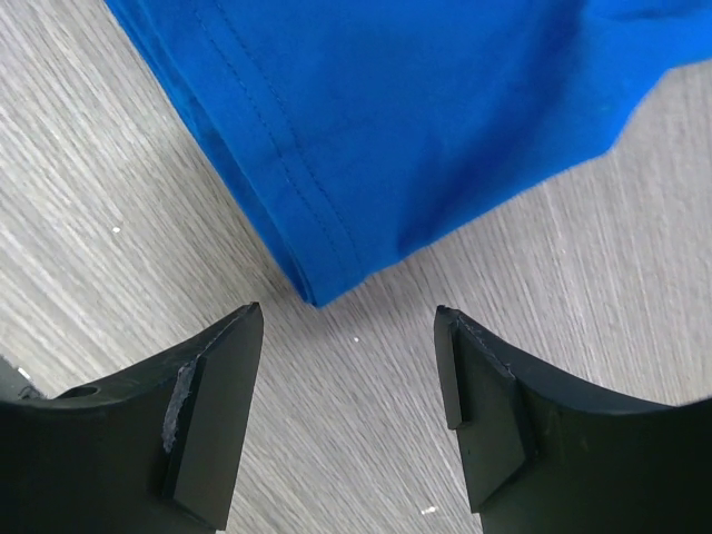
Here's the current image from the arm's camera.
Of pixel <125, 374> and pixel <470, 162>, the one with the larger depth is pixel <470, 162>.
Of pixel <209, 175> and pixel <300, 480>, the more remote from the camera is pixel <300, 480>.
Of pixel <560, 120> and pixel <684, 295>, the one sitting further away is pixel <684, 295>.
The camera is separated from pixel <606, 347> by 20.2 cm.
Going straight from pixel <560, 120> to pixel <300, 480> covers 17.5 cm.
